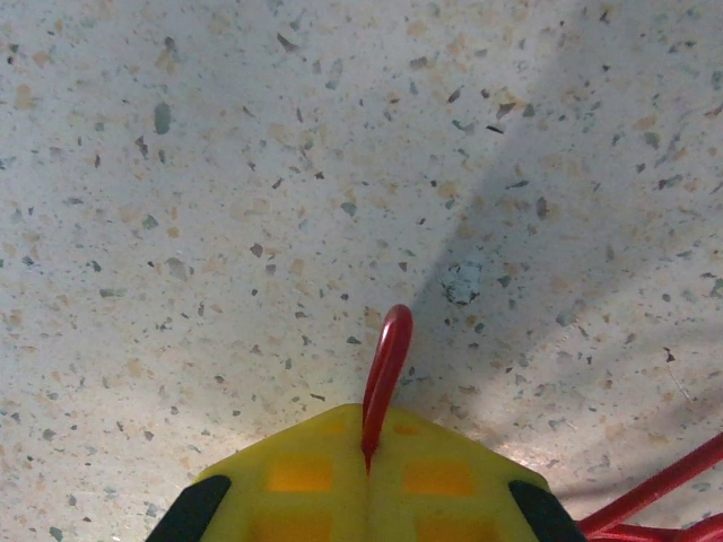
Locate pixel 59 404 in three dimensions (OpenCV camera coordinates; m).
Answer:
(-0.069, 0.031, 0.099)

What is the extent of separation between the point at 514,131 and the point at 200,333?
73mm

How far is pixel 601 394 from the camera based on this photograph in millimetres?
88

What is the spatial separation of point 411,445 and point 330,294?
0.104ft

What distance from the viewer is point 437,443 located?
74 mm

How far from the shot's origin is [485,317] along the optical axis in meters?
0.09

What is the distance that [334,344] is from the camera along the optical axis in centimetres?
9.0

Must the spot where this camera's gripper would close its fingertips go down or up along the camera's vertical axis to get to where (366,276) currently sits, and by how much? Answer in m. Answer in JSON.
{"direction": "up", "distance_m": 0.033}

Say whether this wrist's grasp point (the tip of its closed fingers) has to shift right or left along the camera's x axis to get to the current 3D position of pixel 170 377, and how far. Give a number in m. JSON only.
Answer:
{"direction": "left", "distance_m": 0.043}

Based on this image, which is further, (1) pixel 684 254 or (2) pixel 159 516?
(2) pixel 159 516

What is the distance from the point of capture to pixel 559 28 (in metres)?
0.07

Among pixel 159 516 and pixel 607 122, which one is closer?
pixel 607 122

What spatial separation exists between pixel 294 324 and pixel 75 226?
0.158ft

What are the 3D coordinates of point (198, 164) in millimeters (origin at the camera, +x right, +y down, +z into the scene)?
(-31, -20, 83)

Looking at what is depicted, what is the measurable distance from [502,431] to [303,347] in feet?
0.15

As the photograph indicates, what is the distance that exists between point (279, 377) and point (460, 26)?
2.94 inches

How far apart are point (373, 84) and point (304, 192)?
2.3cm

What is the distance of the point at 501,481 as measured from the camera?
0.06 meters

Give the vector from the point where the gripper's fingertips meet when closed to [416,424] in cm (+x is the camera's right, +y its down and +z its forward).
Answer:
(0.9, -0.6, -1.3)

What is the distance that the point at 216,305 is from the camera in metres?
0.09

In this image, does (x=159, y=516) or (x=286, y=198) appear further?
(x=159, y=516)

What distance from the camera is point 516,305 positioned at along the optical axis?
0.09 metres

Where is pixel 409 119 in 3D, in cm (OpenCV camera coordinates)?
(0.8, -2.7, 7.8)

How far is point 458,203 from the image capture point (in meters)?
0.08

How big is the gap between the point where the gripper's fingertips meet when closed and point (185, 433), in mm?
41
